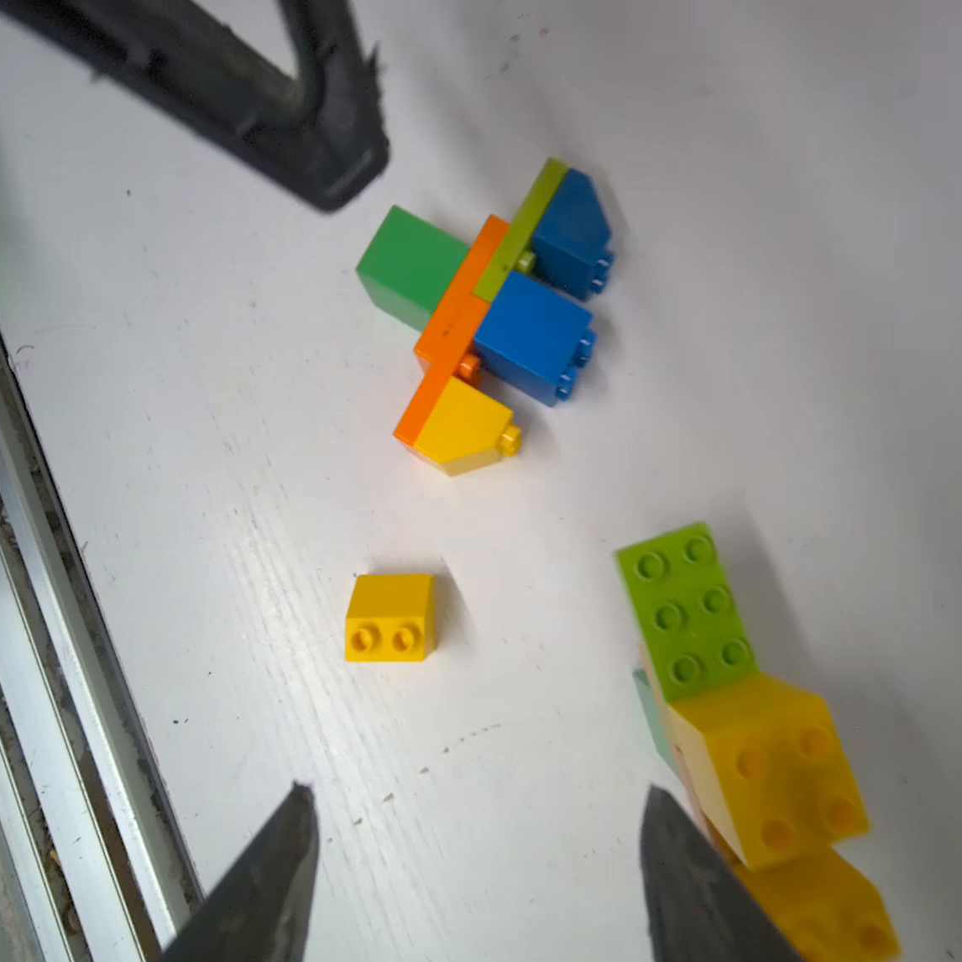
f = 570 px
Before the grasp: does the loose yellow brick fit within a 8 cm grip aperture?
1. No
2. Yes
2
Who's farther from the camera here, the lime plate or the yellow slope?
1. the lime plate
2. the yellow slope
2
